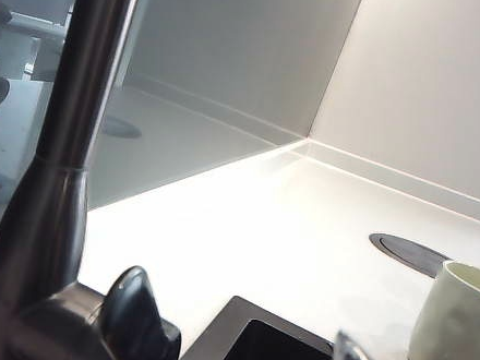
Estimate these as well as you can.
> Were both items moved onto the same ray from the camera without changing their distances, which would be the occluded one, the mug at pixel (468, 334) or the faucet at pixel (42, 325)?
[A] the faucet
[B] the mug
[B] the mug
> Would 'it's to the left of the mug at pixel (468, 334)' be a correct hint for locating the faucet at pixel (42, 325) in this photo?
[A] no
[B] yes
[B] yes
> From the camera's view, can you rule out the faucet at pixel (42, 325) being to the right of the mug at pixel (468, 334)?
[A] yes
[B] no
[A] yes
